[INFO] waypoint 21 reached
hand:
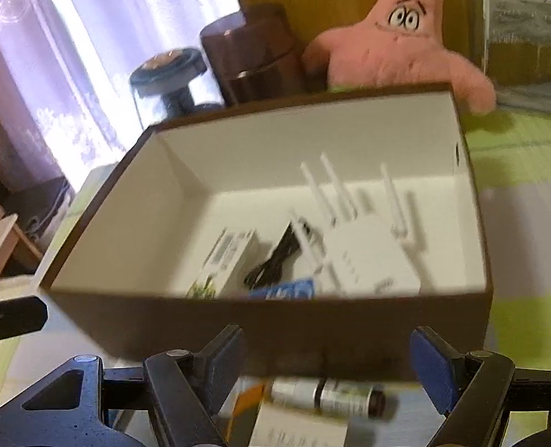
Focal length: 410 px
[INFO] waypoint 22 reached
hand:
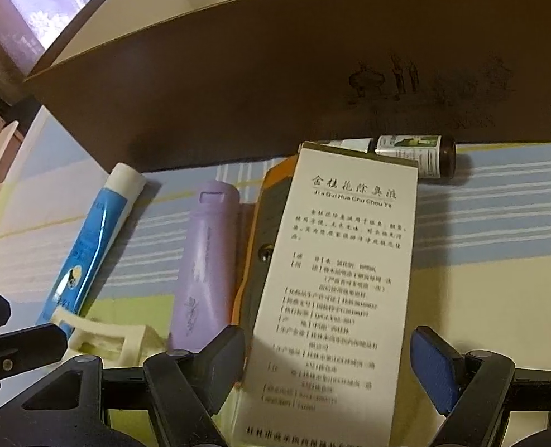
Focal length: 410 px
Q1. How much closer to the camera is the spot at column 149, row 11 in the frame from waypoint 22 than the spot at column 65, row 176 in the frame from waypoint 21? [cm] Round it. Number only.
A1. 143

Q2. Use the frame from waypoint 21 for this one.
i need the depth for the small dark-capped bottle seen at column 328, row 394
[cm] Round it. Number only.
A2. 28

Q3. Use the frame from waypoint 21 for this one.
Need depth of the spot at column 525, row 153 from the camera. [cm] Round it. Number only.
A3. 42

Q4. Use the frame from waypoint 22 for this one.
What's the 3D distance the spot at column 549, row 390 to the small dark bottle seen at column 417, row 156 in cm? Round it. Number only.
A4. 16

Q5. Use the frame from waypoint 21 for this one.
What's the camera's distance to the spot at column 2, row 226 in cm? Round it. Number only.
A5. 148

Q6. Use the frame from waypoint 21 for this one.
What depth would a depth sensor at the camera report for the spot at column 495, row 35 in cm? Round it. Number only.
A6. 45

